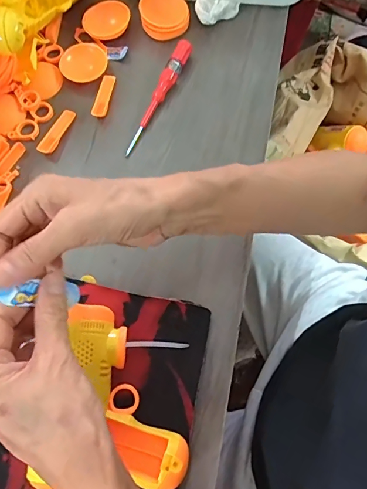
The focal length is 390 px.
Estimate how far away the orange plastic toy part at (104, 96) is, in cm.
45.2
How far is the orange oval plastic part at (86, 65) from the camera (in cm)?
45.7
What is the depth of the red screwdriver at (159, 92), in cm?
44.2
